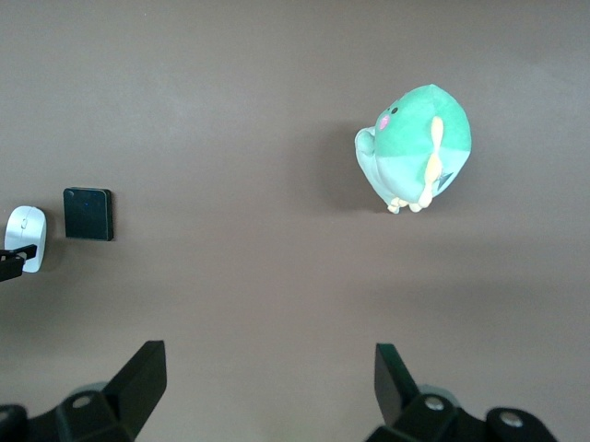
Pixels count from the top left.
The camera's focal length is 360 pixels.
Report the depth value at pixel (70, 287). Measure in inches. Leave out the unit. 24.1
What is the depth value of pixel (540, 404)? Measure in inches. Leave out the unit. 23.6
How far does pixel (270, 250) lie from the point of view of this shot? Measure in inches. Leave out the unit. 22.8
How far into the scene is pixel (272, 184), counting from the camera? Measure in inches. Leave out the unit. 22.1
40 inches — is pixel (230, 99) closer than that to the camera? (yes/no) yes
